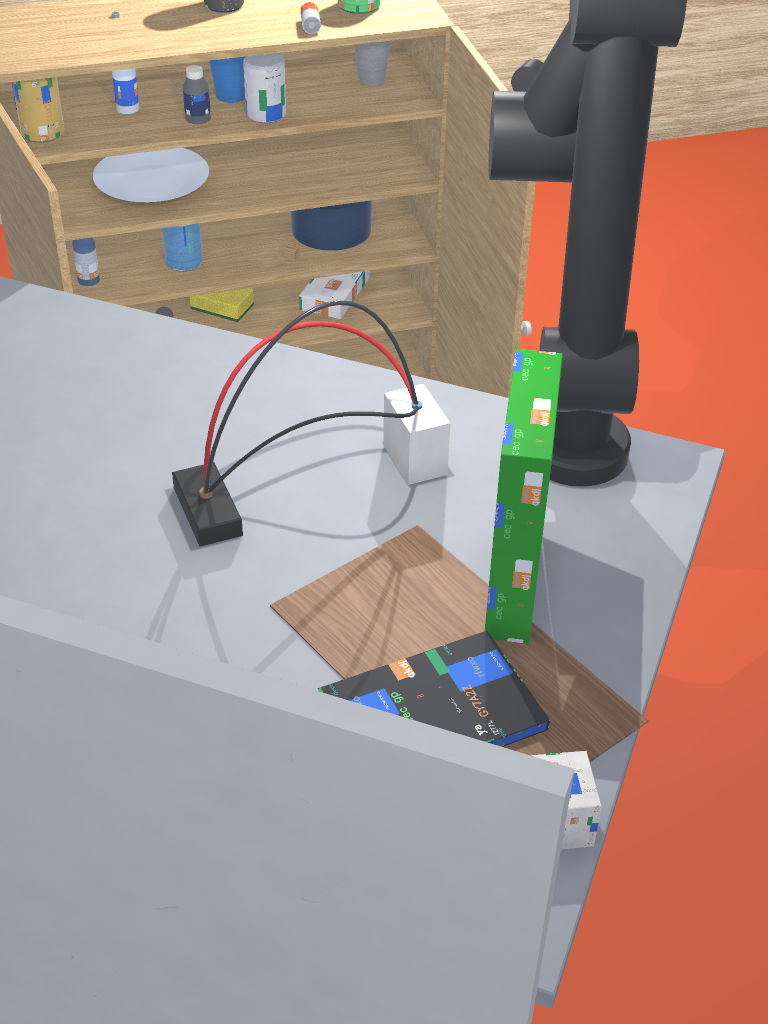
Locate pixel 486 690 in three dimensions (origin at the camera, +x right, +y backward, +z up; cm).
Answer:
(11.2, -157.7, -19.6)

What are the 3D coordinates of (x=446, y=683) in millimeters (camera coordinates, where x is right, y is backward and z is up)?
(69, -1584, -189)

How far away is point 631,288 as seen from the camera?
343.6cm

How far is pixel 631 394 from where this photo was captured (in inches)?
69.69

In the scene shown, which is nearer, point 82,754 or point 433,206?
point 82,754

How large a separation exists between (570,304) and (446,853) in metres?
1.023

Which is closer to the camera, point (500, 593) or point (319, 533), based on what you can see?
point (500, 593)

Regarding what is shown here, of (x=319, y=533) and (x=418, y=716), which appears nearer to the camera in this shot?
(x=418, y=716)

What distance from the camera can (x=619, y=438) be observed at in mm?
1875

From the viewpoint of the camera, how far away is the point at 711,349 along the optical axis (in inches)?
128.29

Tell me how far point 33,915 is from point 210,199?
1893mm

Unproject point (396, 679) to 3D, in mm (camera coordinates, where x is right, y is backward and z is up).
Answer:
(14, -1587, -185)

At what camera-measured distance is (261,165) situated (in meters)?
2.852

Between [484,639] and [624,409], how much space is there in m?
0.366

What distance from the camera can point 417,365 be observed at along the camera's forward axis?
3172 mm

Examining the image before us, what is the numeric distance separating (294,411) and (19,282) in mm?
528

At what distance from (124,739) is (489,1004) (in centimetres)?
29.4

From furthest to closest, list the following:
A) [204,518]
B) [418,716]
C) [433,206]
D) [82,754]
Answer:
[433,206]
[204,518]
[418,716]
[82,754]

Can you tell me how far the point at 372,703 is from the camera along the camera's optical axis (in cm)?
156.1

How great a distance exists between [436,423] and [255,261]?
47.08 inches

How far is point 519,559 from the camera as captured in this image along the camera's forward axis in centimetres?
156.3

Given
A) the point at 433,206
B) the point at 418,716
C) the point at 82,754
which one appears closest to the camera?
the point at 82,754

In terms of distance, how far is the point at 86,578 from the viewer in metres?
1.721
